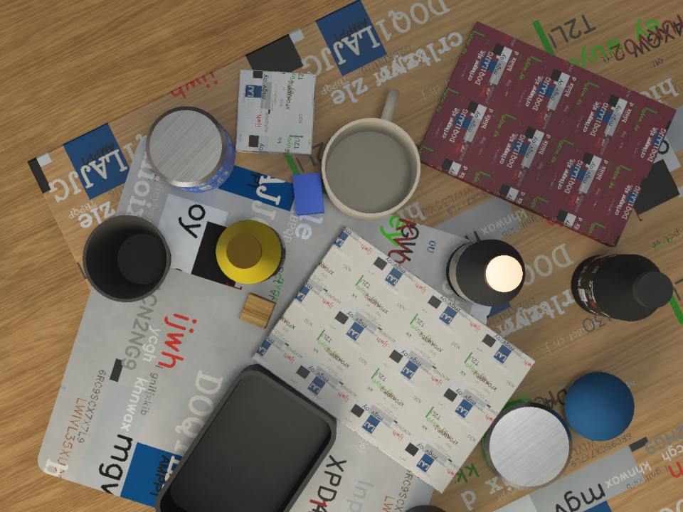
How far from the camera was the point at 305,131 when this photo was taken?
51.82 inches

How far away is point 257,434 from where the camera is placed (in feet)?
4.40

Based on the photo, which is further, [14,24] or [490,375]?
[14,24]

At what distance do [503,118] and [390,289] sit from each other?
20.1 cm

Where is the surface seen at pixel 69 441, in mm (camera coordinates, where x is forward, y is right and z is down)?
(1343, -269, 184)

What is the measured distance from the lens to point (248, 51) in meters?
2.00

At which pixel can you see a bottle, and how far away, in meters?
(620, 286), 1.169 meters

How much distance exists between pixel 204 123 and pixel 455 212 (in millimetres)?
273

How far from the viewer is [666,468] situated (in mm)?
1343

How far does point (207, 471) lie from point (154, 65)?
83.7cm

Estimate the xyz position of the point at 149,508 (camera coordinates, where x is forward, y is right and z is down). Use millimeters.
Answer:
(1997, -282, 371)

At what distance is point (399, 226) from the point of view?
4.410 ft

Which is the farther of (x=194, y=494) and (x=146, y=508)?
(x=146, y=508)

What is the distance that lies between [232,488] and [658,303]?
0.47m

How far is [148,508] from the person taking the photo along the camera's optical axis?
6.553 ft

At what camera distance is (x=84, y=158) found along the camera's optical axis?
134.5 cm

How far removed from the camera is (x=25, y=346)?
78.68 inches
